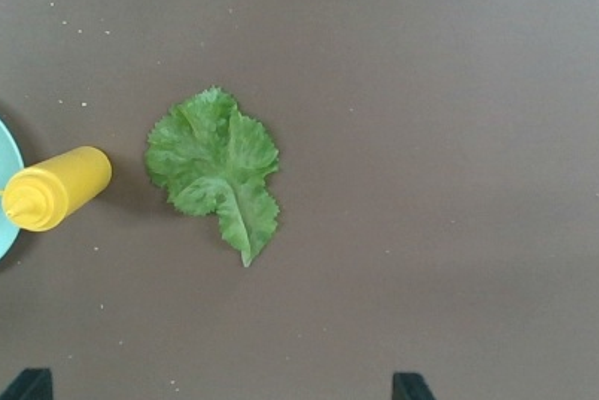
Input: If you cut the photo vertically between the lettuce leaf and the yellow squeeze bottle @ (45, 191), would the yellow squeeze bottle @ (45, 191) be on the right-hand piece?
[A] yes
[B] no
Output: B
Input: Is this statement false or true: the lettuce leaf is not to the left of the yellow squeeze bottle @ (45, 191)?
[A] false
[B] true
Output: B
